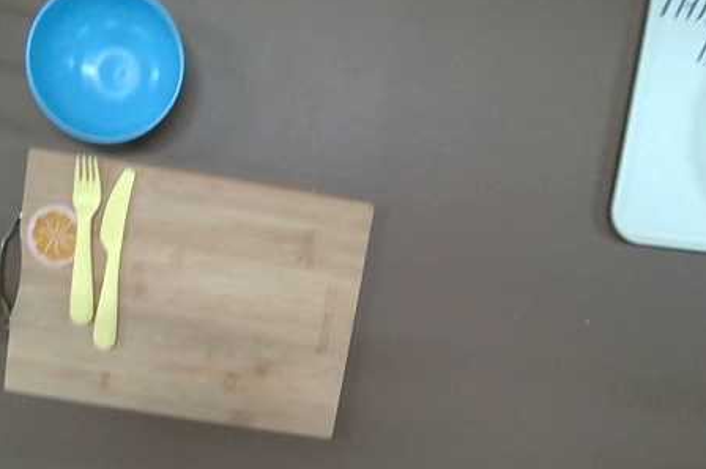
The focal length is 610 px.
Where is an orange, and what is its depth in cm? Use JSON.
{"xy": [51, 233], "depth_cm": 57.4}
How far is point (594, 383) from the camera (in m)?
0.63
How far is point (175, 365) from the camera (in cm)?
59.9
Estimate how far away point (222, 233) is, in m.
0.58
